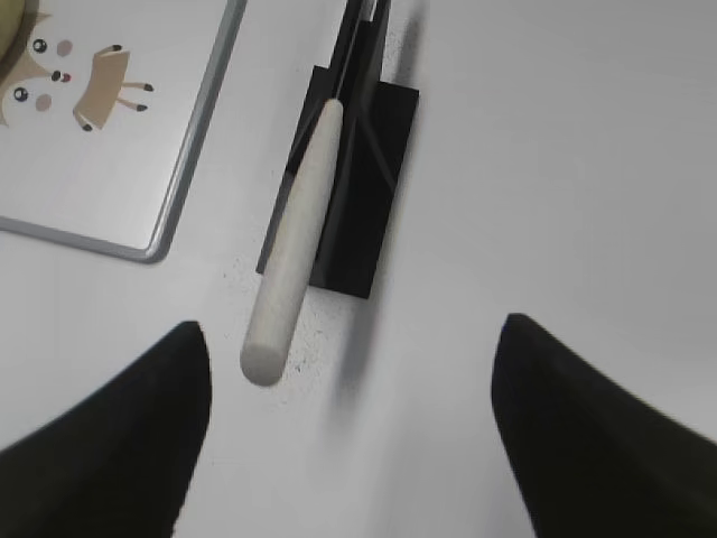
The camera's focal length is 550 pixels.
### tool tip to the black stand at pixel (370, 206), distance please
Measure in centimeters. Leave out the unit.
26.5

### Give the along-axis distance from the fingertip plane to the pale handle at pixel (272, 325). Measure in centimeters. Leave out the unit.
8.9

### From the jaws, how far left or right is the pale handle, in centimeters?
left: 3.2

